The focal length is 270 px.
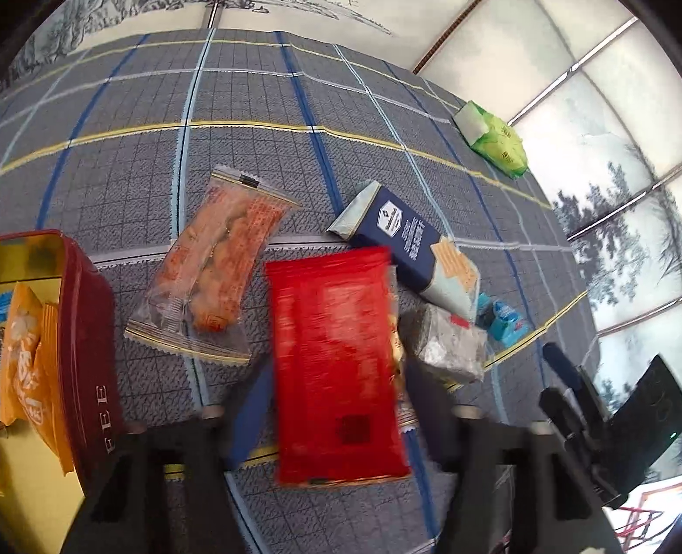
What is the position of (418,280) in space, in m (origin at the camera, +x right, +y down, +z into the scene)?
(0.050, 0.002, 0.167)

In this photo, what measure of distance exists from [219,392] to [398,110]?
0.355 meters

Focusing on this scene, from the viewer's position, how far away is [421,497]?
122 mm

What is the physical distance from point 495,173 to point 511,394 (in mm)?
344

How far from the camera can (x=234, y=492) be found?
0.290ft

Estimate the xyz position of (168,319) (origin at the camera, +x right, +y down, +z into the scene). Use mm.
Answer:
(-74, 17, 96)

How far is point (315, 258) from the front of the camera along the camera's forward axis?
0.422 ft

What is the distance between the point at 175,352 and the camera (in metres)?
0.094

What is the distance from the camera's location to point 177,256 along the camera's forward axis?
4.14 inches

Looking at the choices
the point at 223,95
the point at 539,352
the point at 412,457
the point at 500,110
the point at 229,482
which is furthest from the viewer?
the point at 500,110

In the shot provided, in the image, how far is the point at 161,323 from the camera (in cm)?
9.5

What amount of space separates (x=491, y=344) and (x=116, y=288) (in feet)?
0.878

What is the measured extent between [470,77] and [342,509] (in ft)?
2.966

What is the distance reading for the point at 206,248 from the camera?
0.363ft

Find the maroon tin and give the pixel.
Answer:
[92, 344]

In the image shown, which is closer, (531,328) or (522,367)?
(522,367)

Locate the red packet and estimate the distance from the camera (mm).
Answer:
(337, 365), 112 mm

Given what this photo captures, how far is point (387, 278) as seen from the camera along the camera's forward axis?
12.5cm

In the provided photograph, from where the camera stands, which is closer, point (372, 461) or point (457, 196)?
point (372, 461)

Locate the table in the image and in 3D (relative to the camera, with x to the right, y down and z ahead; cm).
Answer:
[255,82], at (-8.4, -19.6, 20.5)
